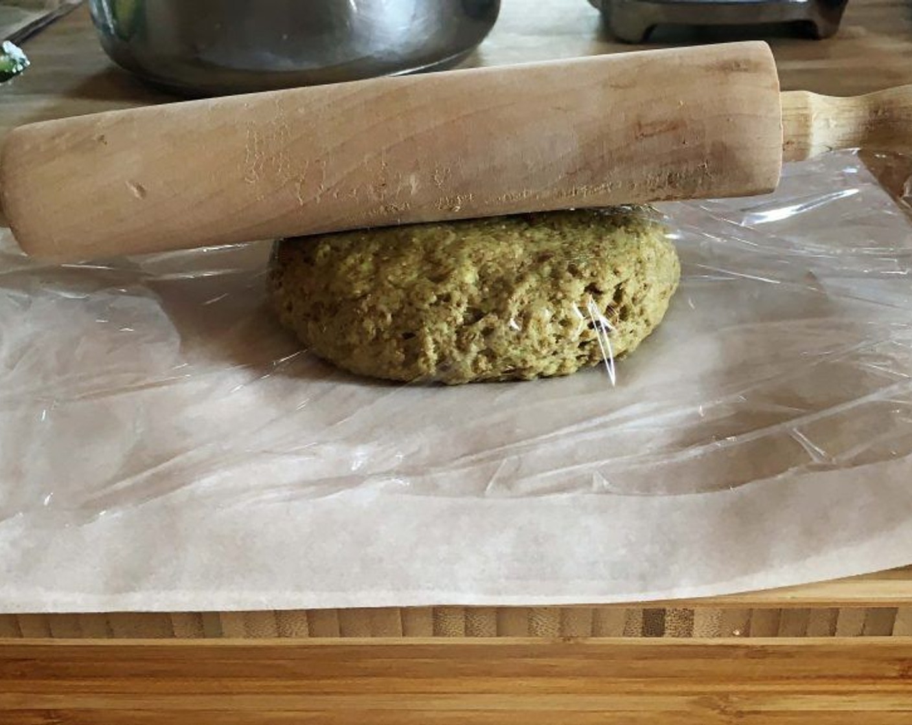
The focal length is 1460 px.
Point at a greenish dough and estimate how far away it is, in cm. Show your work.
Pixel: (476, 296)
Edges: (275, 307), (677, 281)
Span in pixels = √((677 - 275)² + (307 - 281)²) = 403 px
Actual span ≈ 13.3 cm
Distance = focal length · actual span / span in pixels = 1460 · 13.3 / 403 = 48.2 cm
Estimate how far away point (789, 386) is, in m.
0.476
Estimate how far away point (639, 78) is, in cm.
46.2
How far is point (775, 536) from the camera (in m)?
0.425
